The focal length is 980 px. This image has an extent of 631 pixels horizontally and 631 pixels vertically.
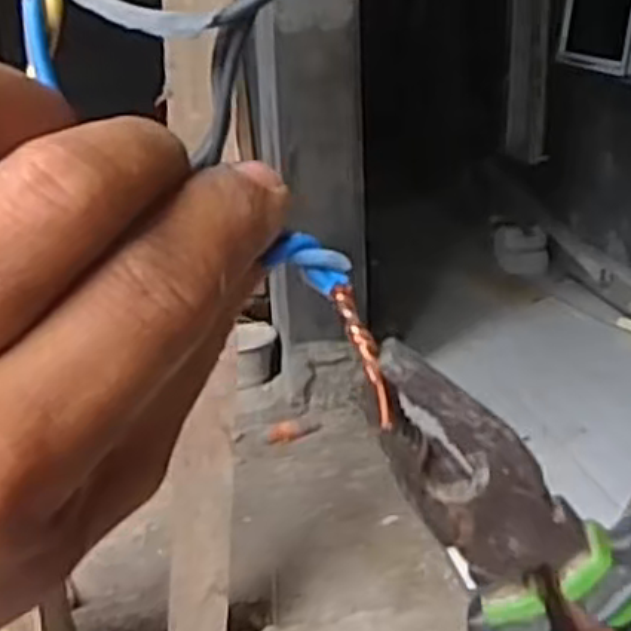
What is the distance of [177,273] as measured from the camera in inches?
6.84

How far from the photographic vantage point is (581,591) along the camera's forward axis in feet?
0.712

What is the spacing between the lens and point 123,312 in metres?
0.169

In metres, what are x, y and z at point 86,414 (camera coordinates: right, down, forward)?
(-0.036, 0.016, 0.164)

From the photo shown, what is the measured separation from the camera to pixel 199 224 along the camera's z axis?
0.601 feet

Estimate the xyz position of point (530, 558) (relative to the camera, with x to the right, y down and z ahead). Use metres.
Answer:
(0.049, 0.056, 0.220)

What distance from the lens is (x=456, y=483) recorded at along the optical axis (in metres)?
0.223

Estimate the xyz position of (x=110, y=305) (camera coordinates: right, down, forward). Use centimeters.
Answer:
(-3.3, -0.2, 16.8)

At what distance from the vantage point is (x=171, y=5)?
1650 millimetres

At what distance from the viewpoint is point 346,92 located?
2.849 metres

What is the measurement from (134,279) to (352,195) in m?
2.805

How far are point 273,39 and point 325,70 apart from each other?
0.174 metres

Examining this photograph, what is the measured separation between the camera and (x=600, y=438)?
2751 mm

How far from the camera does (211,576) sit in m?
2.044
